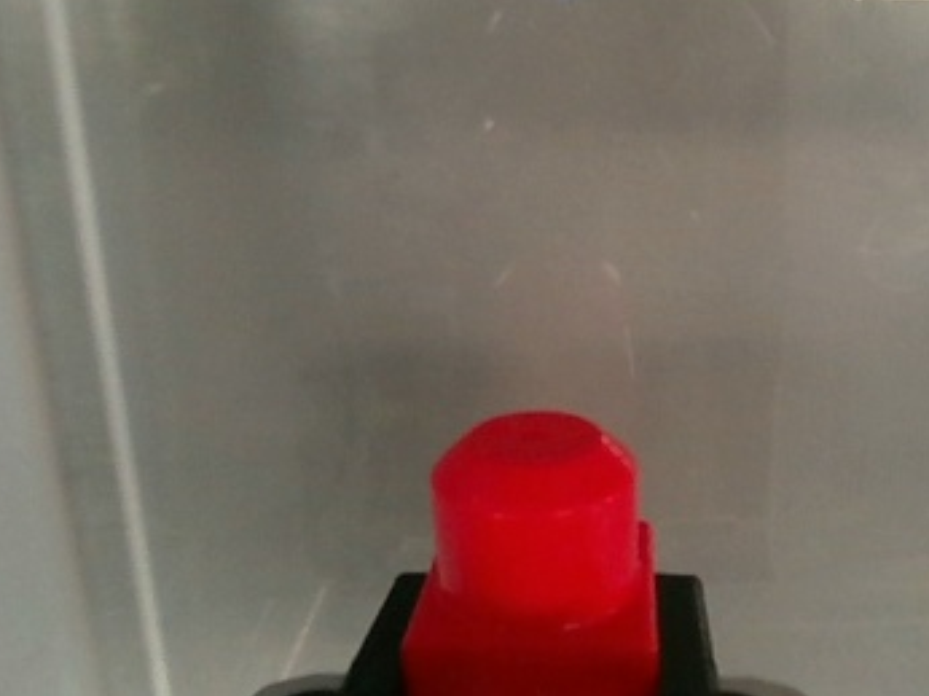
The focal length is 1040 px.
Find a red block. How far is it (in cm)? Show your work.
Pixel: (532, 662)
Endpoints: (404, 650), (659, 650)
Apparent size = 659 - 404 = 255 px
Real size ≈ 3.1 cm
Depth = focal length * real size / apparent size = 1040 * 3.1 / 255 = 12.6 cm
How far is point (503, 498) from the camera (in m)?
0.130
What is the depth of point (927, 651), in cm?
20.0
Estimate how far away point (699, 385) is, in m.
0.182
